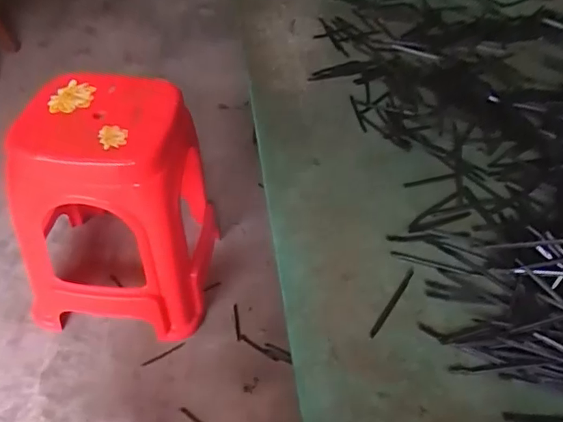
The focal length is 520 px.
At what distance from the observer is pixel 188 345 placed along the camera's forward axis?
1.17m

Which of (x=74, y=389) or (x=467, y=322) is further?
(x=74, y=389)

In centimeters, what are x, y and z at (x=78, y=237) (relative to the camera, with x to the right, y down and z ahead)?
(-52.8, 7.0, 134.6)

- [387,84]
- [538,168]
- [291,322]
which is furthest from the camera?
[387,84]

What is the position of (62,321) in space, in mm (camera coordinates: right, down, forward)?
(-495, 250, 1172)

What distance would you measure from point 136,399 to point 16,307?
0.39 meters

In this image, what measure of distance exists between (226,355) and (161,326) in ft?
0.52

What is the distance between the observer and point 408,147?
28.97 inches

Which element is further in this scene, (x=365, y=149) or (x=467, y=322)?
(x=365, y=149)

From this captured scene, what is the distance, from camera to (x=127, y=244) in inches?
51.88

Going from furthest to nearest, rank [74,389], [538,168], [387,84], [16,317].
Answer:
[16,317] > [74,389] > [387,84] > [538,168]

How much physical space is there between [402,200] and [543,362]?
0.793 ft

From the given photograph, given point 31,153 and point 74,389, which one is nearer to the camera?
point 31,153

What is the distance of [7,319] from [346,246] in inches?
37.67

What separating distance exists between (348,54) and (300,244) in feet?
1.38

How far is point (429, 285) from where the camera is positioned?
571mm

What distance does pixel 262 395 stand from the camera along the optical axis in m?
1.07

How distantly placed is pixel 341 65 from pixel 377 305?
45.5cm

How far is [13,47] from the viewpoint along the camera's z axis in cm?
224.7

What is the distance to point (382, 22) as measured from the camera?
989 millimetres

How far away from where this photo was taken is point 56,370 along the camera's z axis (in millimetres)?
1128

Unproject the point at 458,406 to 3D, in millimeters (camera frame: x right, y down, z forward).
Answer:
(162, 179, 481)

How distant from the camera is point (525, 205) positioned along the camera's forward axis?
2.164 feet
